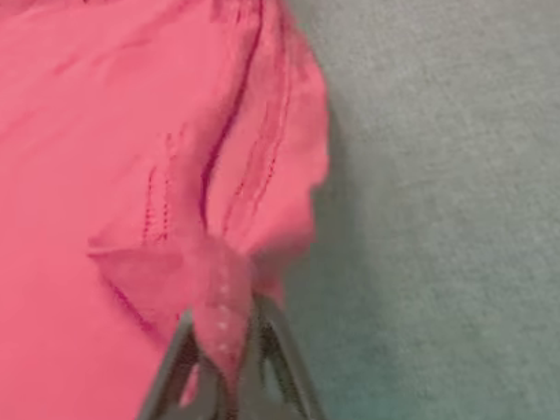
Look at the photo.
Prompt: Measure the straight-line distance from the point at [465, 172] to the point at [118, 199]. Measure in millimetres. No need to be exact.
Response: 106

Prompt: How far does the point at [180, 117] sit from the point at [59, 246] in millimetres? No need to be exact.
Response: 61

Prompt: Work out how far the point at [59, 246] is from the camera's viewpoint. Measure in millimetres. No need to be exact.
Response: 194

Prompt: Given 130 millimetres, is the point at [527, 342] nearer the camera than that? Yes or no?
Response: No

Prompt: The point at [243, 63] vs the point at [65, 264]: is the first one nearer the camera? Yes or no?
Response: No

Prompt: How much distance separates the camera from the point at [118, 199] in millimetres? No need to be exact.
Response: 202

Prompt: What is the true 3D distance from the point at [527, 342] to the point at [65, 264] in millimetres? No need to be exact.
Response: 125

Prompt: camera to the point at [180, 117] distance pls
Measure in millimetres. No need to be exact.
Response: 226

